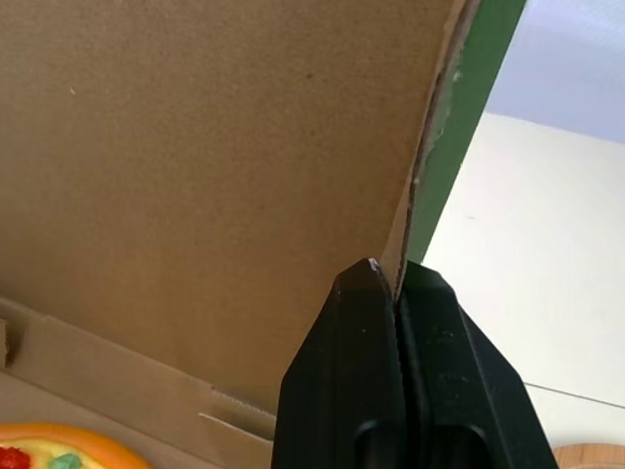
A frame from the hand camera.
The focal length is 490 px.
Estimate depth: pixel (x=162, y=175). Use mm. That's 139 millimeters.
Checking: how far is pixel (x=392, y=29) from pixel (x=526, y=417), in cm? That's roughly 6.5 centimeters.
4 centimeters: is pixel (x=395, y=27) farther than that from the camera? yep
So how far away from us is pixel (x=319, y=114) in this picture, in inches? Around 4.1 inches.
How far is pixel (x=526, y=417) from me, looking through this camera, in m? Roughly 0.060 meters from the viewpoint.
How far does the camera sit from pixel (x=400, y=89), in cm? About 9.2 centimeters.
